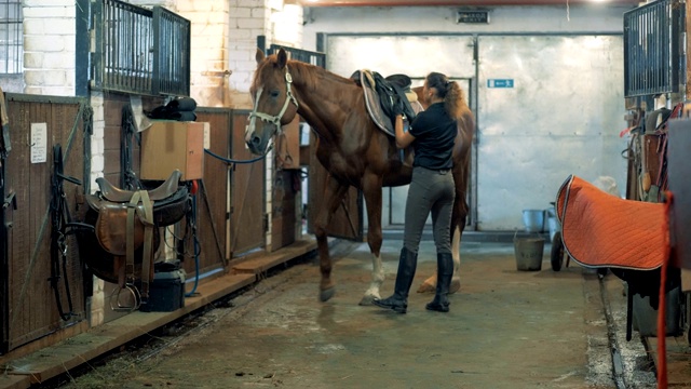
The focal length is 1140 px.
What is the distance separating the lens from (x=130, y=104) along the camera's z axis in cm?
757

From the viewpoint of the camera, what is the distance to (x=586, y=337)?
7.46 metres

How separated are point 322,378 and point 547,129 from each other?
26.2 ft

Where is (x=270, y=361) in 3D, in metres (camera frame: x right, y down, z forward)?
(-0.44, 0.98, 6.66)

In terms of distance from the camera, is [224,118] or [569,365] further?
[224,118]

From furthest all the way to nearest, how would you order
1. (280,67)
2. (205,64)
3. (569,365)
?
(205,64)
(280,67)
(569,365)

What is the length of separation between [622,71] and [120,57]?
7603mm

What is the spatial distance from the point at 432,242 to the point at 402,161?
15.6ft

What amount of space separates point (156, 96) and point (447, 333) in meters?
2.62

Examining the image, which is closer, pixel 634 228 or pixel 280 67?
pixel 634 228

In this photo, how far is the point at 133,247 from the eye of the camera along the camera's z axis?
6.59 m

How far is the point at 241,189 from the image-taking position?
33.0 feet

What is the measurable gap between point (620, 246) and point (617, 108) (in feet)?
28.4

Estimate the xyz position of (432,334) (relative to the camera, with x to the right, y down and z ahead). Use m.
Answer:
(0.57, 0.92, 7.52)

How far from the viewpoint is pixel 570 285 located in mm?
9852

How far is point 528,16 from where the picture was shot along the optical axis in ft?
44.0

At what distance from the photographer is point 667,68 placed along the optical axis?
26.2 ft

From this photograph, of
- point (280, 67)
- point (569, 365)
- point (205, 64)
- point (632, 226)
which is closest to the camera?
point (632, 226)

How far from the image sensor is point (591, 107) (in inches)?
530

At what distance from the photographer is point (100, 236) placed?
6.55m

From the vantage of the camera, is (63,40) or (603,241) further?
(63,40)

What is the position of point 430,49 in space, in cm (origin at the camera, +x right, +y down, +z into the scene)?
(101, -173, 1355)

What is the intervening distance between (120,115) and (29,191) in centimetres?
139
